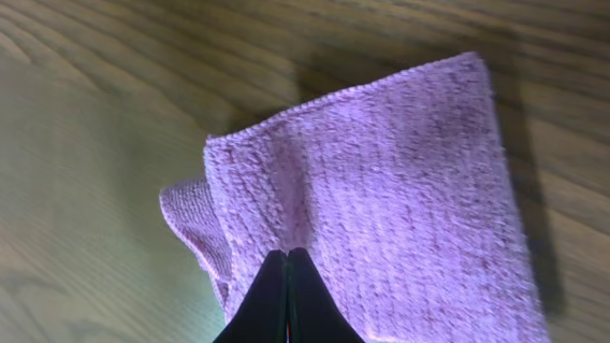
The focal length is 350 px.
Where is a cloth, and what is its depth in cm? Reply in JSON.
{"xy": [393, 193], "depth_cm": 16.0}
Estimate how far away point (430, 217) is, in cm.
15.6
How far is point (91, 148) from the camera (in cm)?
25.2
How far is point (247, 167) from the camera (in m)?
0.165
